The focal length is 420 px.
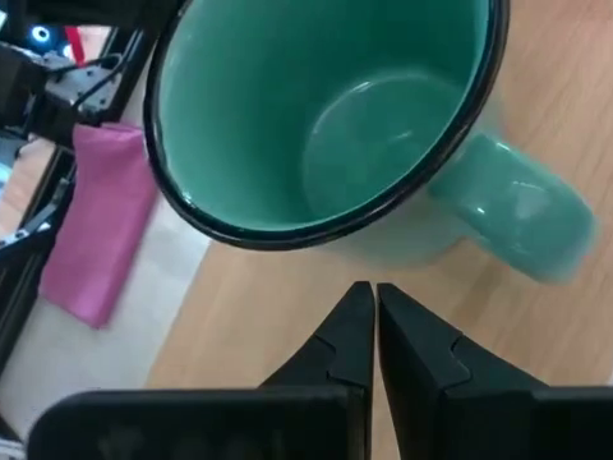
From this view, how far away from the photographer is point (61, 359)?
20.01 inches

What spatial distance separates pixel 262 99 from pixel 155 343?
352 millimetres

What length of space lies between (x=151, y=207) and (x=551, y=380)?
439 millimetres

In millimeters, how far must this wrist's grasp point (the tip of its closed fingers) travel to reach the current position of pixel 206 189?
65

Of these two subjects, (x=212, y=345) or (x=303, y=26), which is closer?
(x=303, y=26)

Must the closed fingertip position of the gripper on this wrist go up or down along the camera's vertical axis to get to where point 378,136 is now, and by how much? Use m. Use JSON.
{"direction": "up", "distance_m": 0.058}

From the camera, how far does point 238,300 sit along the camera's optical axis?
221 mm

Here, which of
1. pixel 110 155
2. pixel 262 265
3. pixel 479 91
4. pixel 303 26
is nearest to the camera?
pixel 479 91

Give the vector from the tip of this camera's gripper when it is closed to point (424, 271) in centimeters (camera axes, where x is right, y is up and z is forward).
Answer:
(3.1, 0.0, 7.0)

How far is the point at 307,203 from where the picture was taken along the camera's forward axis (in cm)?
18.1

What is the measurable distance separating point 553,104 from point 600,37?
3.3cm

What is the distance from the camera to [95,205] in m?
0.514

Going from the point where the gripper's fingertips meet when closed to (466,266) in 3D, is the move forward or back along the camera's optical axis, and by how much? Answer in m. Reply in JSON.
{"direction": "forward", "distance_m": 0.062}

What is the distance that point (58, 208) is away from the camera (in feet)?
1.775

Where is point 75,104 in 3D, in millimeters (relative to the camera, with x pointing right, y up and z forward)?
(-279, 153, 530)

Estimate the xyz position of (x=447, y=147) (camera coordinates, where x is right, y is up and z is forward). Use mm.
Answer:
(32, 19, 91)

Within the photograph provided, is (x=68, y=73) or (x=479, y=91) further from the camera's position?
(x=68, y=73)

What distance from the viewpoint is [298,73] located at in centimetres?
17.0

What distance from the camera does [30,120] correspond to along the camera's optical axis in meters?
0.494

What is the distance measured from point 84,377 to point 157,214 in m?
0.199

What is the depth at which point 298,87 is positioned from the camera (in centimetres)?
17.4

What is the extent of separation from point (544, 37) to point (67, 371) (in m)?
0.557

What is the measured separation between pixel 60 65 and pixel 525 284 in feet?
2.081

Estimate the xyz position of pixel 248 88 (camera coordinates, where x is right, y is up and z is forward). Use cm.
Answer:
(-2.2, 5.4, 16.1)

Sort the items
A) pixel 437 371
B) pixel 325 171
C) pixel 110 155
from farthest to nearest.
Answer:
pixel 110 155
pixel 325 171
pixel 437 371

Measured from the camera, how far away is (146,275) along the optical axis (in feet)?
1.540

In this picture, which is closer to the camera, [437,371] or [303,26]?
[437,371]
